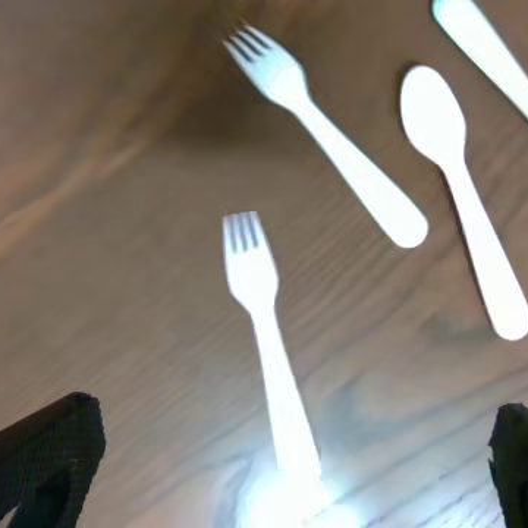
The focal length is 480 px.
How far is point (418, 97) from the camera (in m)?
0.268
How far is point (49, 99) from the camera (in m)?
0.279
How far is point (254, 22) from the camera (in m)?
0.277
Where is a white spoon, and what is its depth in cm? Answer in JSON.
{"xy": [433, 118], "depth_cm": 27.0}
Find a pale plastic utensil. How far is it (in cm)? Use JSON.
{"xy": [273, 71], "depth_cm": 27.5}
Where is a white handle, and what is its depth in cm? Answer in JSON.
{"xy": [401, 219], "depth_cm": 27.2}
